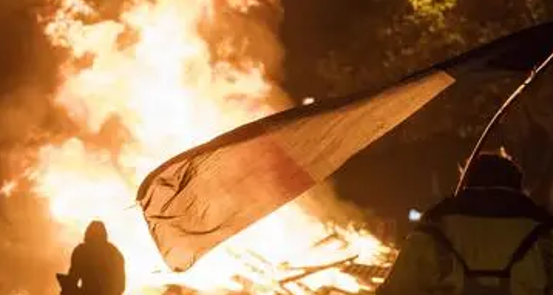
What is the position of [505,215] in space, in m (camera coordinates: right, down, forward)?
(0.88, 0.26, 4.22)

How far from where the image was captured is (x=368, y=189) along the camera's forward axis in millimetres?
43432

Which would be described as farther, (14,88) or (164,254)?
(14,88)

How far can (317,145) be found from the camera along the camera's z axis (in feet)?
18.1

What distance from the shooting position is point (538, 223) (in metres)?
4.21

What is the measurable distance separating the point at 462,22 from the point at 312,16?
6810mm

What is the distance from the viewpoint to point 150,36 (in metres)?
17.9

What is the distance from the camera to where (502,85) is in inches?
1003

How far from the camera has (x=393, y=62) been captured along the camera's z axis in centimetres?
2770

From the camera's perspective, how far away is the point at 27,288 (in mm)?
18372

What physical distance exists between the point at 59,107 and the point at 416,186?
27345mm

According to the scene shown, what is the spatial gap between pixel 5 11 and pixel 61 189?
3.28 m

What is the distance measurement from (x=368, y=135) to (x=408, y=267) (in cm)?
143

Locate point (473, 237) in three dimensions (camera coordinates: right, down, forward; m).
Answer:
(0.74, 0.34, 4.16)

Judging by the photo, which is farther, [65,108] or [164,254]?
[65,108]

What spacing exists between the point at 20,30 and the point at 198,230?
13462 mm

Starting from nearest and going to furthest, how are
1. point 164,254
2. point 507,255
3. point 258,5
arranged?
point 507,255, point 164,254, point 258,5

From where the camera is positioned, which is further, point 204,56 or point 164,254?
point 204,56

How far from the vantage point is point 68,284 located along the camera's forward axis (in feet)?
31.5

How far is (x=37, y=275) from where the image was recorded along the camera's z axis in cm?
1818

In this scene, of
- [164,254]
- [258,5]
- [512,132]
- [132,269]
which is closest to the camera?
[164,254]

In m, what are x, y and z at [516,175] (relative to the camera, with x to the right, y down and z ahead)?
(0.97, 0.11, 4.45)

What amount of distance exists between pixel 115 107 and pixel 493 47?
495 inches
